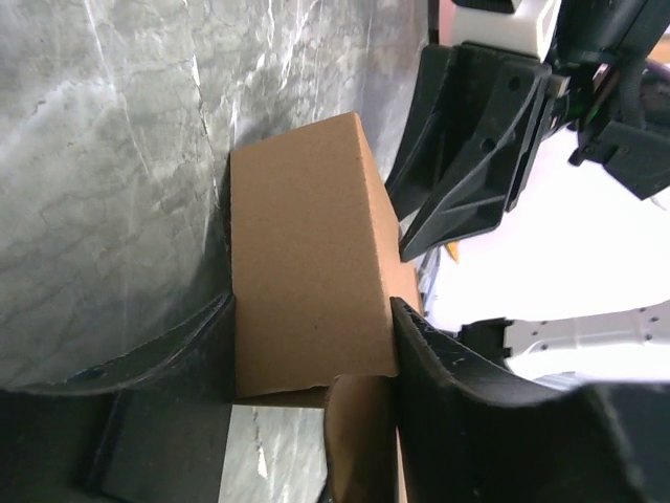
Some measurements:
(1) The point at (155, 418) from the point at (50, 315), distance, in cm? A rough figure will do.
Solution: 5 cm or so.
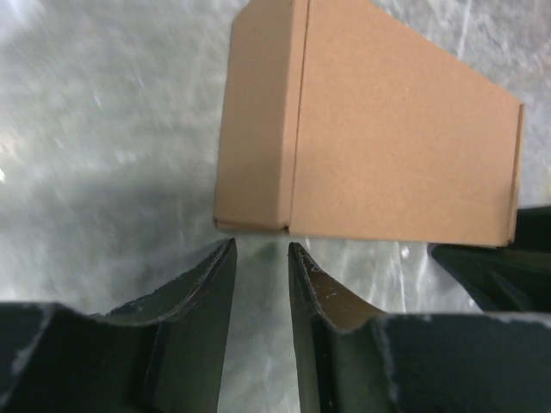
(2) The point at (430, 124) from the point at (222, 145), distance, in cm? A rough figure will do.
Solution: 10 cm or so.
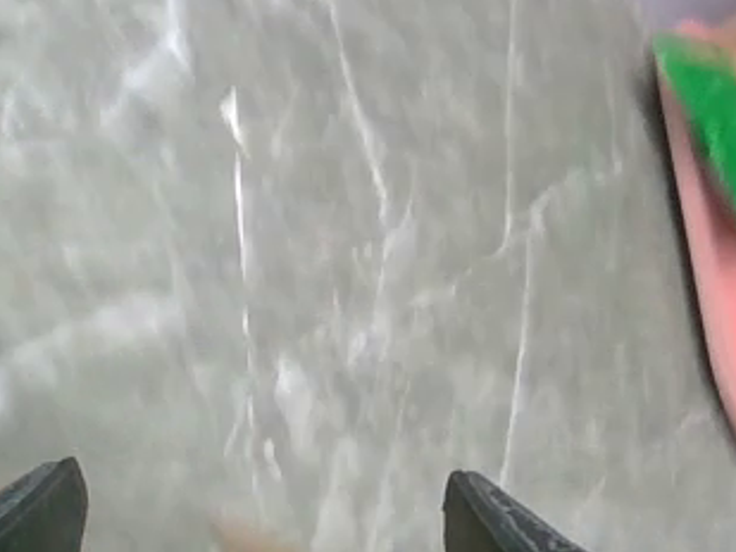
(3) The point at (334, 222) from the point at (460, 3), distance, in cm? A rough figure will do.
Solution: 23 cm or so.
